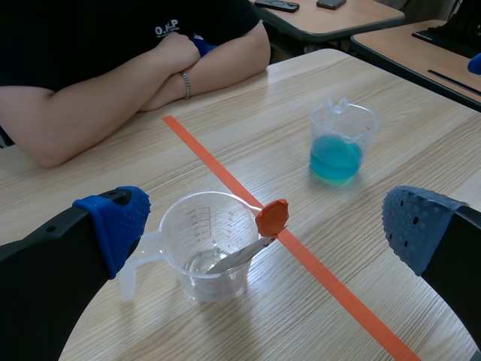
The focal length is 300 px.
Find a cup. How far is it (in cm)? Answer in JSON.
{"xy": [207, 226], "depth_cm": 32.4}
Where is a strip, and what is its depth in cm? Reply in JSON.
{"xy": [379, 331], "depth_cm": 29.7}
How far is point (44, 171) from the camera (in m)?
0.43
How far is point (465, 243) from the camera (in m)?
0.08
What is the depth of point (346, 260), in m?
0.35
